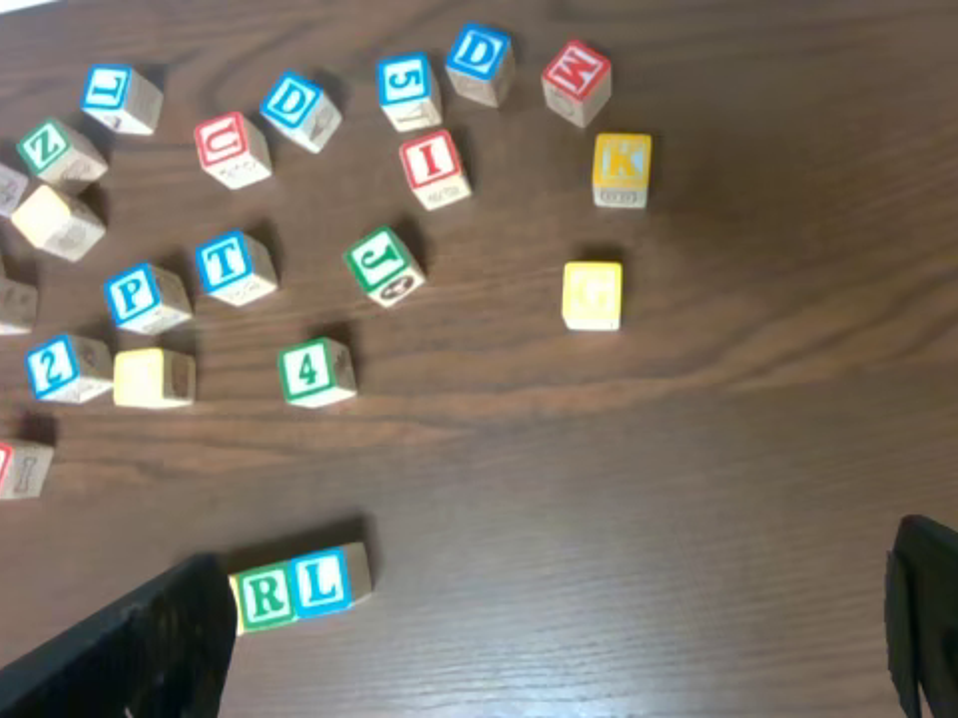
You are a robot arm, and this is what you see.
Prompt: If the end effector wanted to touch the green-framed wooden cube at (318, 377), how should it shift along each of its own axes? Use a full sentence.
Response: Go 122 mm to the left, 85 mm down and 242 mm forward.

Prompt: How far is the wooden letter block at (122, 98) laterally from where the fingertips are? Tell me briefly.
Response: Around 262 mm to the left.

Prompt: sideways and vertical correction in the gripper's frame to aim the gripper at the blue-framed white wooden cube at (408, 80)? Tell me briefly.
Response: You'd move 79 mm to the left and 61 mm up.

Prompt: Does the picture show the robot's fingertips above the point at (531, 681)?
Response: Yes.

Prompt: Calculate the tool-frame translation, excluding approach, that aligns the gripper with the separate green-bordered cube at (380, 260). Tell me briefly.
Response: Move 91 mm to the left and 29 mm down.

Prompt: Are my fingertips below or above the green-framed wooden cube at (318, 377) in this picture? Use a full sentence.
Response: In the picture, the fingertips are below the green-framed wooden cube at (318, 377).

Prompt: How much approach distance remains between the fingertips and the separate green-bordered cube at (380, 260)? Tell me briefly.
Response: Roughly 276 mm.

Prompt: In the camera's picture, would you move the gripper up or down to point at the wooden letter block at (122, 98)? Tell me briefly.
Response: Up from the camera's view.

